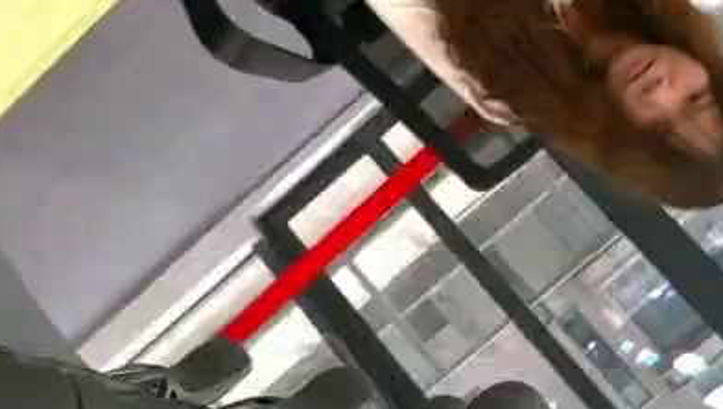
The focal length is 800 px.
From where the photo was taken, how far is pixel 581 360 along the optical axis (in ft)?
10.604

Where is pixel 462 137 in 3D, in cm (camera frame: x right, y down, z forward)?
(16.0, -10.9, 129.3)

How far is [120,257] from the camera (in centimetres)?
312.1

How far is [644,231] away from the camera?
3.110 meters

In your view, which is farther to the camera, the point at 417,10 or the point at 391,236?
the point at 391,236

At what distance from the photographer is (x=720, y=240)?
9.790 ft

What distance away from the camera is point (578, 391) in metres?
3.207

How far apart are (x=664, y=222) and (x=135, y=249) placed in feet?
6.756

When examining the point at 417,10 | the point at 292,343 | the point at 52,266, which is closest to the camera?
the point at 417,10

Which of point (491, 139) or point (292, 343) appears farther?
point (292, 343)

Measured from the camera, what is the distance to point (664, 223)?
10.099ft

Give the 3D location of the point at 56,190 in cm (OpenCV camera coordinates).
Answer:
(-95.8, -4.4, 246.0)

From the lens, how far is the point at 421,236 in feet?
11.936

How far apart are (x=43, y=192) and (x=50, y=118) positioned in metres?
0.335

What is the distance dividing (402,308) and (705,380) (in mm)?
1254

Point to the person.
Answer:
[556, 26]

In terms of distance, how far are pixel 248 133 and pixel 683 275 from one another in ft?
5.668

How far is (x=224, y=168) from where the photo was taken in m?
3.107
